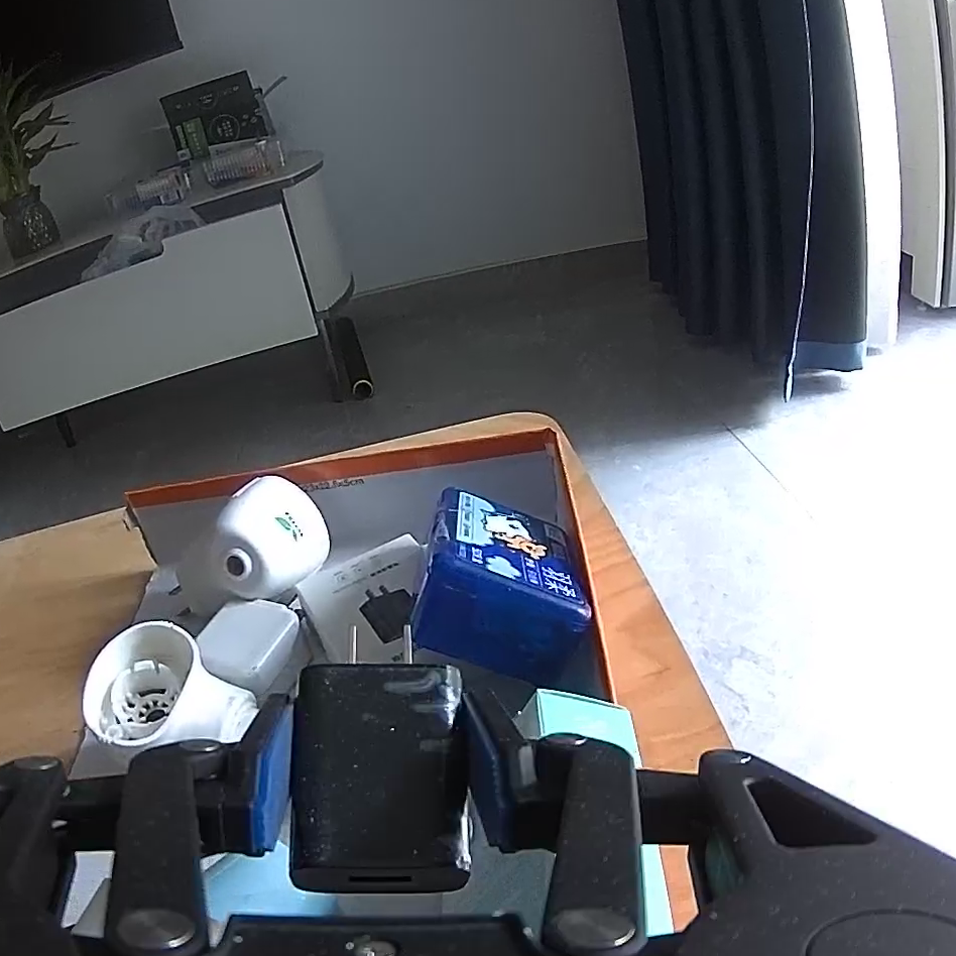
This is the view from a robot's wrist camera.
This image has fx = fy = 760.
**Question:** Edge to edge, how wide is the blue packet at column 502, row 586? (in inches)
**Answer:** Close to 2.3 inches.

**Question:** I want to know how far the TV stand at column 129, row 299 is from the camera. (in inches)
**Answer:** 43.6 inches.

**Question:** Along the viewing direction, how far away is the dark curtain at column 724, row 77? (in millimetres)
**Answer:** About 923 millimetres from the camera.

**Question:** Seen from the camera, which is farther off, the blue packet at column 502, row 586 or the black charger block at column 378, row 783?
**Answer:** It's the blue packet.

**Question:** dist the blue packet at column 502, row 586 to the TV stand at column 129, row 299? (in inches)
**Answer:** Approximately 40.7 inches.

